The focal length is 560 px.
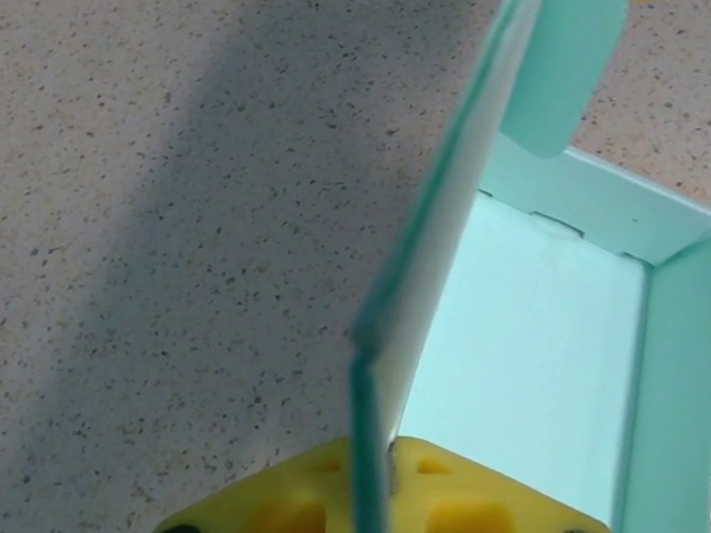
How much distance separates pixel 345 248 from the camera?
0.268m

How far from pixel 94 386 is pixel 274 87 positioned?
0.179m

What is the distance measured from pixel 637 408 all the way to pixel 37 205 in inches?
11.99

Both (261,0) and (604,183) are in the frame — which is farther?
(261,0)

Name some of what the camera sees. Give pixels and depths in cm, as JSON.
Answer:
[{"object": "box", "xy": [545, 352], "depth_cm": 22.9}]

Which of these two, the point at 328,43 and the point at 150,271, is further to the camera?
the point at 328,43

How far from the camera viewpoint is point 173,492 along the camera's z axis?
235 millimetres

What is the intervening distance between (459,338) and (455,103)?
0.133 meters

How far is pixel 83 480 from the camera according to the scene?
240mm

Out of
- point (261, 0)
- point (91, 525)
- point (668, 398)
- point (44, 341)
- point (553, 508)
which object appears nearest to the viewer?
point (553, 508)

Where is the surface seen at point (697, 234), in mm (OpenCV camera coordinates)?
(138, -13, 218)

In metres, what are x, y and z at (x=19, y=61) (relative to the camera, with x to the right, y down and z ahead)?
(-0.201, -0.123, 0.335)

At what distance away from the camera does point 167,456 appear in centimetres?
24.1

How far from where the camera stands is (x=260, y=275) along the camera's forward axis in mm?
268

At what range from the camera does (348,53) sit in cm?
31.3

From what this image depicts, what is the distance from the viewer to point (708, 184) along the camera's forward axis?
0.260 meters

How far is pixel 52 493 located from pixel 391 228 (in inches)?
7.47

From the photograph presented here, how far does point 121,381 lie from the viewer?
255 mm
